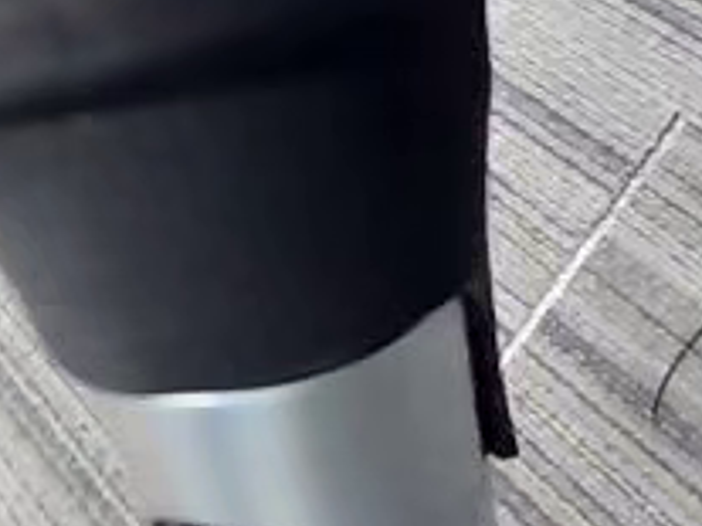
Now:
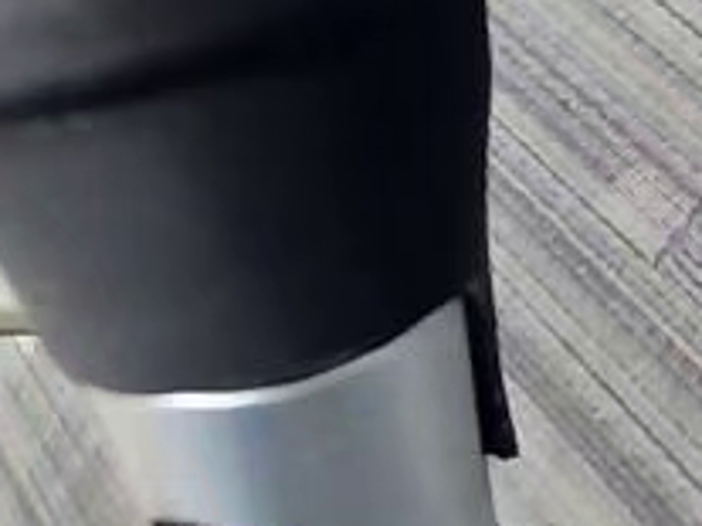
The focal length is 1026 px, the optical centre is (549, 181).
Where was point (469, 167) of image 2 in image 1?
on the gripper
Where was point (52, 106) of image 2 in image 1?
on the gripper
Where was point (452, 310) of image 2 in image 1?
on the gripper
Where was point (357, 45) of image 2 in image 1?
on the gripper
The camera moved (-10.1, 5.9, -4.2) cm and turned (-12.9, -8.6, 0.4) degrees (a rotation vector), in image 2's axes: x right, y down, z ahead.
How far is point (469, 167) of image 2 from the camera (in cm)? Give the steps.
Match in image 1: it moves with the camera, so can't triangulate
Estimated depth ≈ 6.4 cm
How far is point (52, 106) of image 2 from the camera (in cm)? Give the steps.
Match in image 1: it moves with the camera, so can't triangulate
Estimated depth ≈ 5.1 cm
